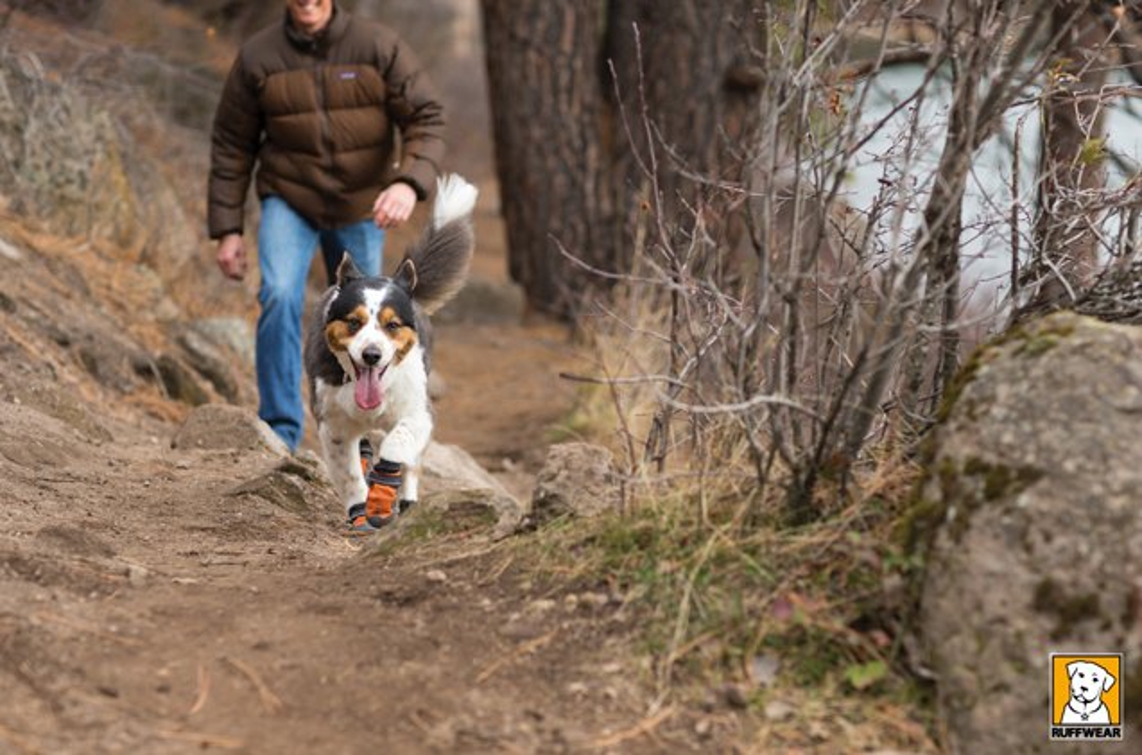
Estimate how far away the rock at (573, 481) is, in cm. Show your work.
Endpoints: (532, 487), (618, 487)
Physical span ≈ 25.0 cm
Apparent span = 618 − 532 = 86 px
Focal length ≈ 2960 px
Depth = focal length × physical span ÷ apparent span = 2960 × 25.0 ÷ 86 = 860.5 cm
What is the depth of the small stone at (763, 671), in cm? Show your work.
Endpoints: (747, 669), (779, 669)
Physical span ≈ 8.0 cm
Apparent span = 779 − 747 = 32 px
Depth = focal length × physical span ÷ apparent span = 2960 × 8.0 ÷ 32 = 740.0 cm
